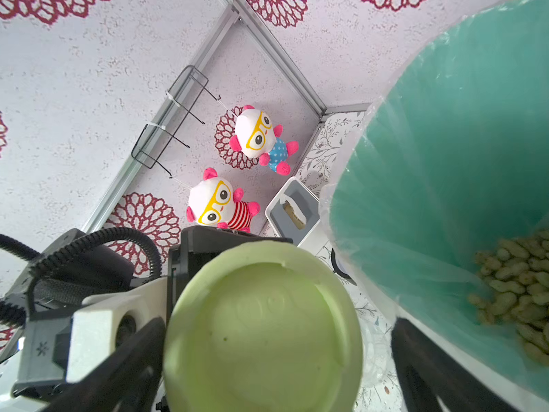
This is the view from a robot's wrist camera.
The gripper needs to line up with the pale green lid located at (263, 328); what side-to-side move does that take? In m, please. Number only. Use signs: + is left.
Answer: 0.007
